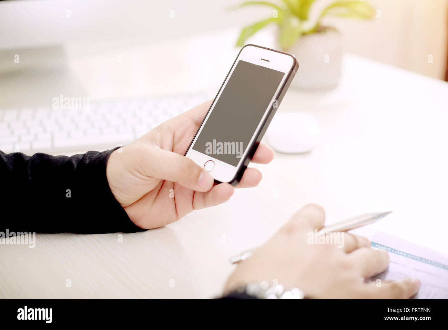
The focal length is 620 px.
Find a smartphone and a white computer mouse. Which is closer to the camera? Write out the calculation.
Smartphone: pixel (241, 112), depth ~ 60.8 cm
White computer mouse: pixel (293, 132), depth ~ 70.6 cm
Depths: 60.8 < 70.6
Closer to the camera: smartphone
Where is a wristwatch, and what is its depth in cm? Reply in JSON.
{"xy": [269, 291], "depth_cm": 48.4}
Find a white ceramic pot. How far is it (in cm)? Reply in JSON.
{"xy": [318, 60], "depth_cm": 87.3}
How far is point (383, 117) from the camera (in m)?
0.788
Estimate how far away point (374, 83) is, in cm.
90.6
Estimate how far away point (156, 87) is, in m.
0.900
